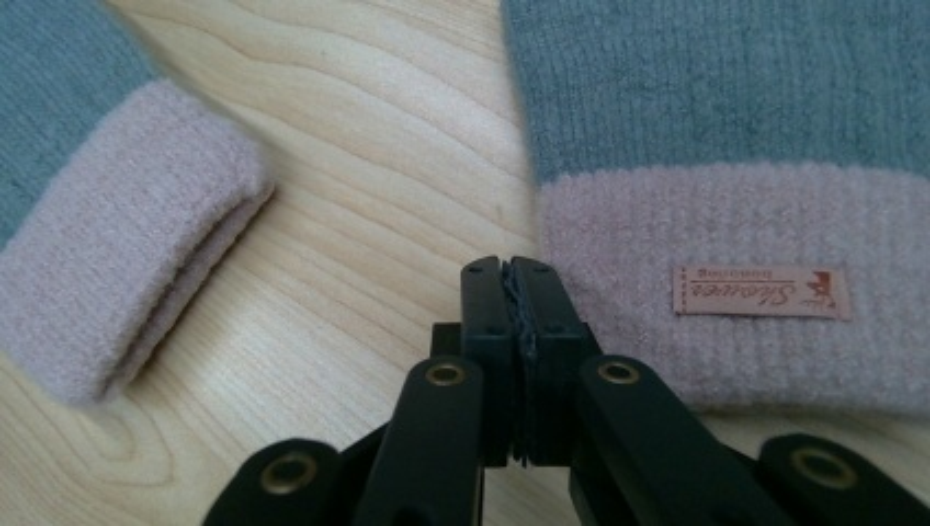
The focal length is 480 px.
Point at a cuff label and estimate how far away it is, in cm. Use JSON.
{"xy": [762, 292], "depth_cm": 10.5}
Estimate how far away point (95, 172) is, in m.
0.127
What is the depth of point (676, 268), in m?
0.107
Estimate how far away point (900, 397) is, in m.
0.097
